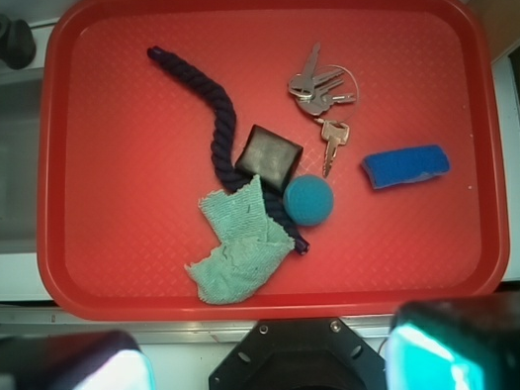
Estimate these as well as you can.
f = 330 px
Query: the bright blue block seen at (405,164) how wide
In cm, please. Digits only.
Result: 3.0
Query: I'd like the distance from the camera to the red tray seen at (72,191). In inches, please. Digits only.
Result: 11.2
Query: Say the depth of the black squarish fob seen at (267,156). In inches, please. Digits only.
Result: 10.5
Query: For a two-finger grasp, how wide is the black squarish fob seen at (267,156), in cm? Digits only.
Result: 4.5
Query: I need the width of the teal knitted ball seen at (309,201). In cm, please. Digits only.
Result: 4.0
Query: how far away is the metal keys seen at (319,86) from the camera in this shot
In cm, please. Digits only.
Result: 29.4
